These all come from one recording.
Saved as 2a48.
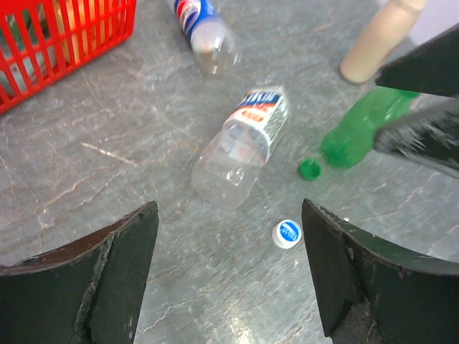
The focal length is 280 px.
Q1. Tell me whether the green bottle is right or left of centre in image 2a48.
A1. Right

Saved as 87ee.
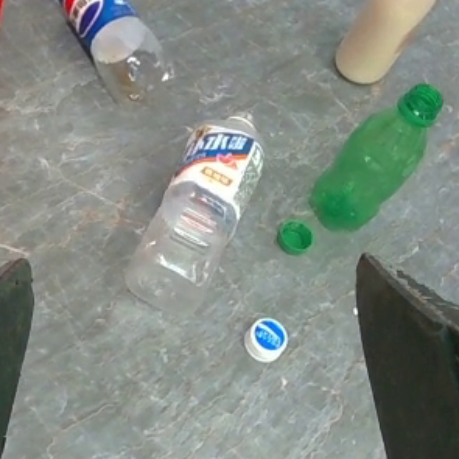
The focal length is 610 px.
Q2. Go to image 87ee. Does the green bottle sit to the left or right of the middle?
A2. Right

